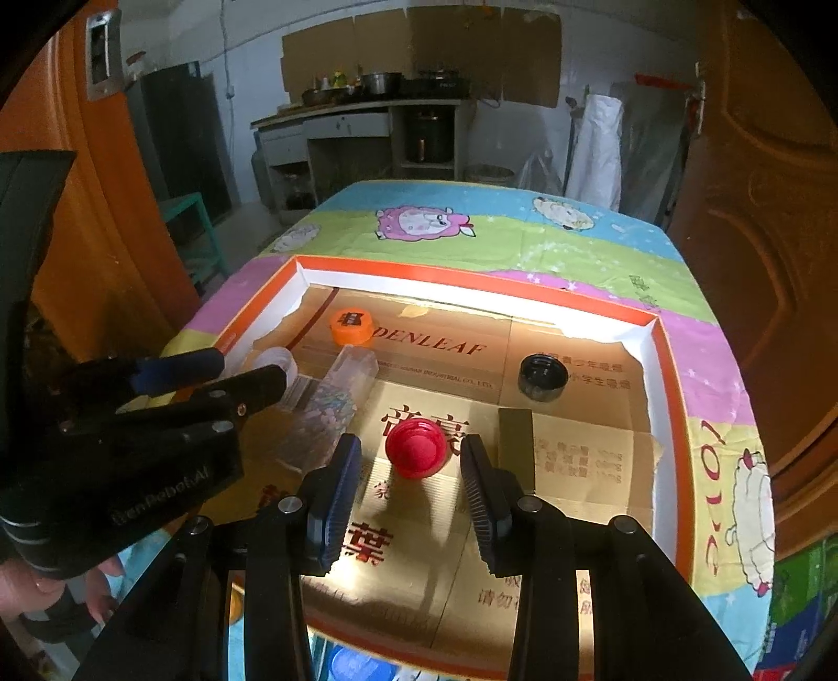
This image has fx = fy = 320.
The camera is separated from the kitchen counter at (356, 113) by 126.0 cm.
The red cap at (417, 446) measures 3.2 cm across.
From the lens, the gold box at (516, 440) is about 14.8 cm away.
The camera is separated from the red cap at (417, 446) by 16.1 cm.
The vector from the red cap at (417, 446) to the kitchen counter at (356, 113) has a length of 170.4 cm.
